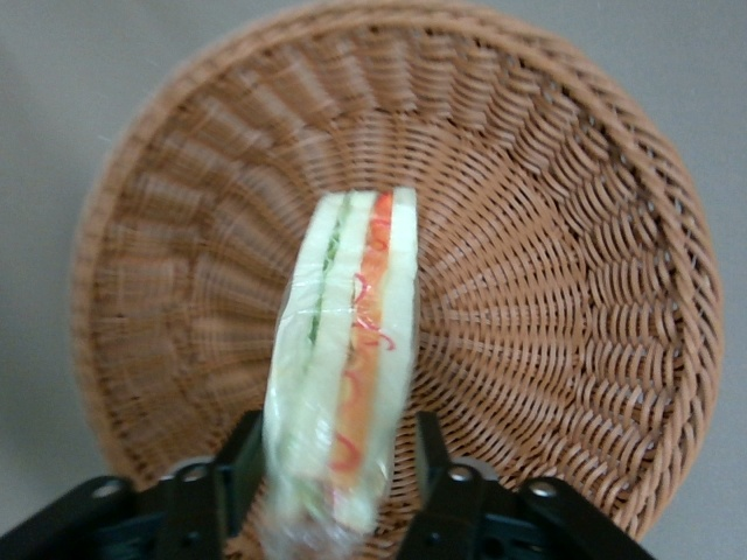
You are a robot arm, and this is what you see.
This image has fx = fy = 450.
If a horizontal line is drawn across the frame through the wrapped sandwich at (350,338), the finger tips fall below it.
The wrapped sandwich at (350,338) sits 3.5 centimetres from the gripper's fingertips.
